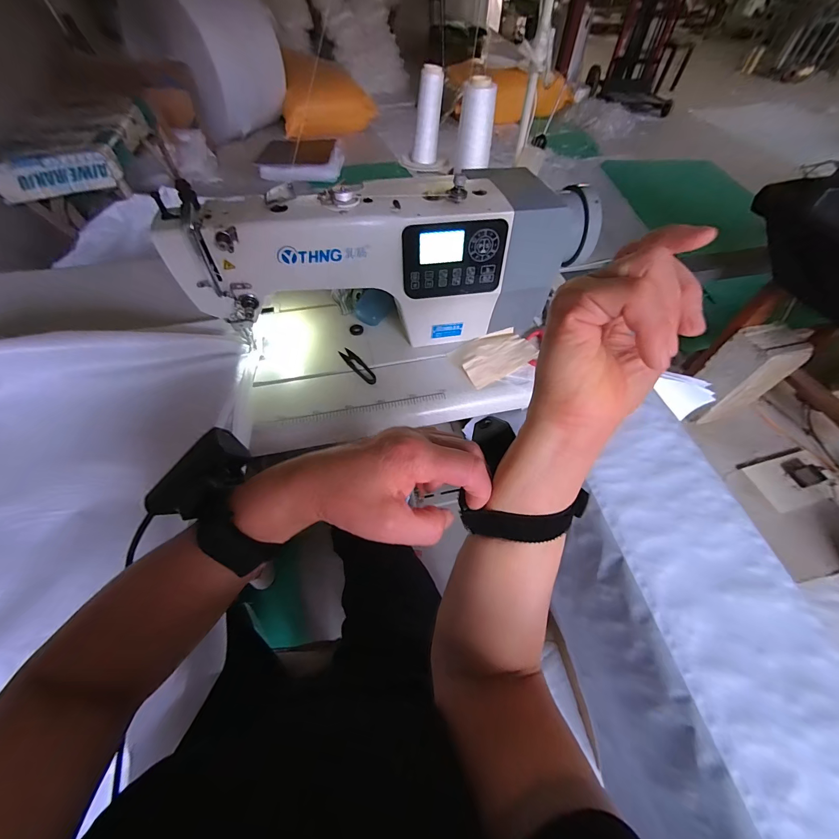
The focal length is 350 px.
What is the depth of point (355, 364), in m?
0.595
